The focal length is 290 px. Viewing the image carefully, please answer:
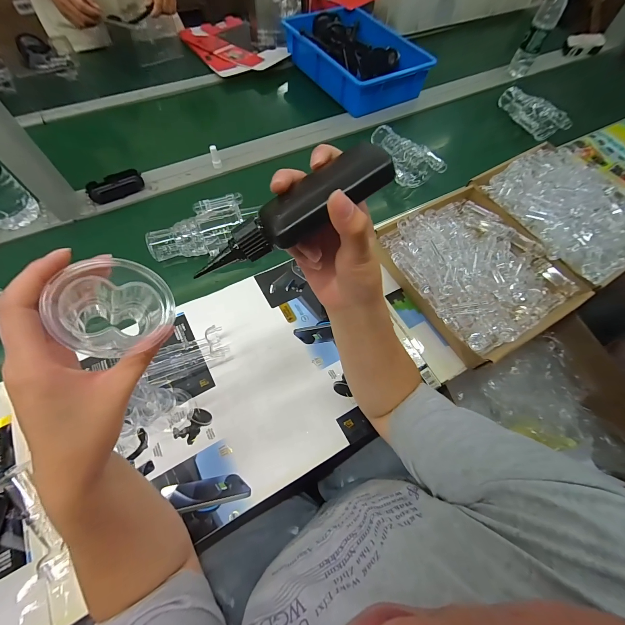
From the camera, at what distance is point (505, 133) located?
927 mm

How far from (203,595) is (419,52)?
124.1 centimetres

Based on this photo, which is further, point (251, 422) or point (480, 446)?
point (251, 422)

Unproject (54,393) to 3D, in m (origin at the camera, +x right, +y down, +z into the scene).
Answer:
(-0.153, 0.048, 0.172)

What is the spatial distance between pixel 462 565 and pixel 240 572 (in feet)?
1.331

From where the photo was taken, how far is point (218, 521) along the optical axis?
0.378 meters

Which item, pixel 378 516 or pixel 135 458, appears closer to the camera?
pixel 378 516

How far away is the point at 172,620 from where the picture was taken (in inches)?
9.89

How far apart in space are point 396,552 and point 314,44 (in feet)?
3.712

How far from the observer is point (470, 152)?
3.556 feet

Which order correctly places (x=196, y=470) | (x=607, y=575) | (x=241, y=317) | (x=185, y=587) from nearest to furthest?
(x=607, y=575) → (x=185, y=587) → (x=196, y=470) → (x=241, y=317)

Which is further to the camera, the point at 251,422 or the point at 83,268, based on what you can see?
the point at 251,422

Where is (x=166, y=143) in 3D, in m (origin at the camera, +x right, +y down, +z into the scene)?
(-0.542, -0.627, 1.072)

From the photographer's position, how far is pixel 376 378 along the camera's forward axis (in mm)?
329

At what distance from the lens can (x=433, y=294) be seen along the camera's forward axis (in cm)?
51.0

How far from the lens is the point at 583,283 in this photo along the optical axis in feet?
1.704

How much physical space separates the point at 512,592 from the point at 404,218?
0.521 metres

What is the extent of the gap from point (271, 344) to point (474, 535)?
0.355m

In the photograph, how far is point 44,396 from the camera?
169 mm

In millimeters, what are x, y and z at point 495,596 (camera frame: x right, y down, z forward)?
(118, 183, 187)

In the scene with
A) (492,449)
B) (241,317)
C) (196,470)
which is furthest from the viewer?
(241,317)

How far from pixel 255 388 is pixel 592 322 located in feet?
3.185

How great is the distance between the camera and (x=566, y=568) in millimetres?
174
